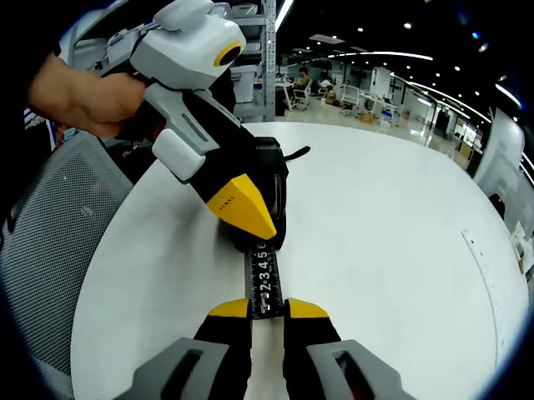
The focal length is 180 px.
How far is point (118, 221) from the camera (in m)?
0.190
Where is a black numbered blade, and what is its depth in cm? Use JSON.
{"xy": [264, 278], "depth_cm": 12.3}
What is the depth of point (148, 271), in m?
0.142
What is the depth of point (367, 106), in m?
3.431
